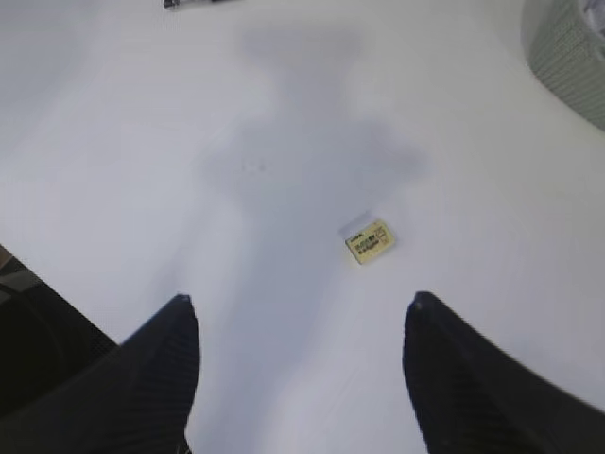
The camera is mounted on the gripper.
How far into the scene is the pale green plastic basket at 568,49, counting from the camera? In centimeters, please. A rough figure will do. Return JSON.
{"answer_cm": 33}
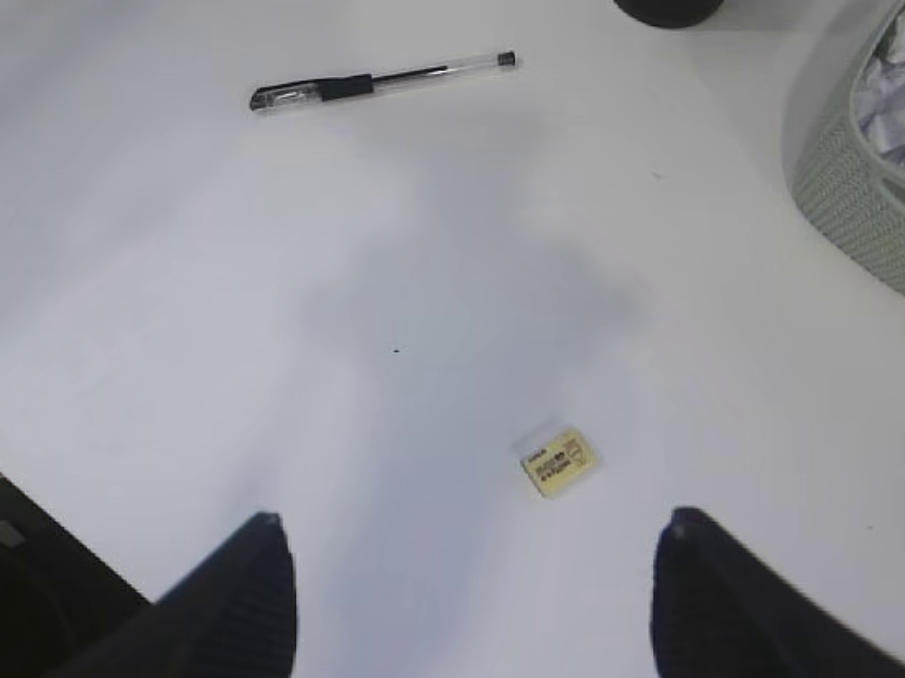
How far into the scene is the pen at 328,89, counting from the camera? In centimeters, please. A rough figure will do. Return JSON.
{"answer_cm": 45}
